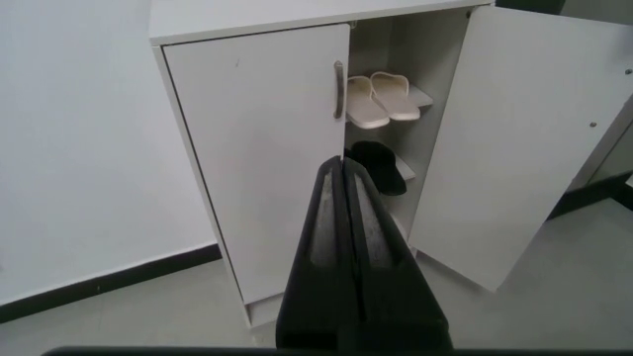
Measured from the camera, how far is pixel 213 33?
39.7cm

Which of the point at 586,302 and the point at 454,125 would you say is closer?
the point at 454,125

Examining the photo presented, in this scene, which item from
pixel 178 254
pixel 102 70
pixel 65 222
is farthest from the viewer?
pixel 178 254

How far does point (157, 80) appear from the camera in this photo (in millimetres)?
684

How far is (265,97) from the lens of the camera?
478 millimetres

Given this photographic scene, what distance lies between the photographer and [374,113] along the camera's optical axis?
2.071ft

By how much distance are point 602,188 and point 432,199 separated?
3.416ft

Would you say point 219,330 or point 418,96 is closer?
point 418,96

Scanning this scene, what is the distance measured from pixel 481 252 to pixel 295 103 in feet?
1.967

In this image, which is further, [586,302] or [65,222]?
[586,302]

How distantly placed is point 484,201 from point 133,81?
79.1 cm

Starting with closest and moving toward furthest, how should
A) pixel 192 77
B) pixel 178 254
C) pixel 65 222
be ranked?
pixel 192 77 → pixel 65 222 → pixel 178 254

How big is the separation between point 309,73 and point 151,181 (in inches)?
22.06

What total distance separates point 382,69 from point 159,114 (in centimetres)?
56.3

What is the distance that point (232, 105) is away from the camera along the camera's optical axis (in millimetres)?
465

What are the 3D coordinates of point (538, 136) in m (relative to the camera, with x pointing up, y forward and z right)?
(0.079, 0.578, 0.398)

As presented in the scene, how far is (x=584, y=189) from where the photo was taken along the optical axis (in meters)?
1.278

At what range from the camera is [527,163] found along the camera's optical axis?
61.3cm

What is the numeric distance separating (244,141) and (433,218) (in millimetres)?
545

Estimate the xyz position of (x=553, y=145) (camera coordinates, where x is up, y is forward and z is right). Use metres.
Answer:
(0.062, 0.569, 0.418)

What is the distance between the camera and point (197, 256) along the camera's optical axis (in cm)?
102.9

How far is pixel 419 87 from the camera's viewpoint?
2.457 ft

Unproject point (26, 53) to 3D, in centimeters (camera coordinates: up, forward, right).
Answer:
(23.1, 59.0, -52.5)
